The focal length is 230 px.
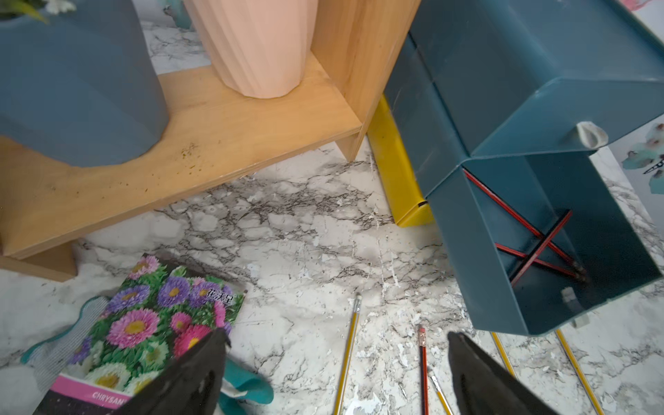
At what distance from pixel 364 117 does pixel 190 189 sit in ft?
0.686

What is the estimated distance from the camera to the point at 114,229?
0.261 m

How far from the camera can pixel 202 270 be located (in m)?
0.262

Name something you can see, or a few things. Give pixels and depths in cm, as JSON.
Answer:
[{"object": "seed packet", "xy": [155, 323], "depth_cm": 21.9}, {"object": "teal glove", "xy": [248, 388], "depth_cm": 21.7}, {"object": "gold pencil", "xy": [350, 345], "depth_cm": 25.8}]

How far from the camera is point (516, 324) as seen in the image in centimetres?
18.5

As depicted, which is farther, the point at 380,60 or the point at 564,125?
the point at 380,60

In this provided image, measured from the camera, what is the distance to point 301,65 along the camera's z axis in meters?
0.265

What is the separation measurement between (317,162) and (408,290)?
21.0 centimetres

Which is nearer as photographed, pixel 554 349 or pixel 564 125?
pixel 564 125

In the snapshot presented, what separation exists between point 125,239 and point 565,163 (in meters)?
0.505

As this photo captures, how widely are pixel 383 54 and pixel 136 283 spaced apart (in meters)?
0.323

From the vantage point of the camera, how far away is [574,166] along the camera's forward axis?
0.260 meters

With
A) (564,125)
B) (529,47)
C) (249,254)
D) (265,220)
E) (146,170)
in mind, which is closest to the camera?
(529,47)

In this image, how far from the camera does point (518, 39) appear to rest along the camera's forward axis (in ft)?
0.498

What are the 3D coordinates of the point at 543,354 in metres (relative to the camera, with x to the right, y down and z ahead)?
(0.270, 0.173, 0.300)

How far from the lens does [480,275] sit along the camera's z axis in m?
0.210

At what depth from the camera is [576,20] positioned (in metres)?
0.173

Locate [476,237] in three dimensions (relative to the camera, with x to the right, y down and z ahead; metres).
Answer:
(0.127, 0.022, 0.209)
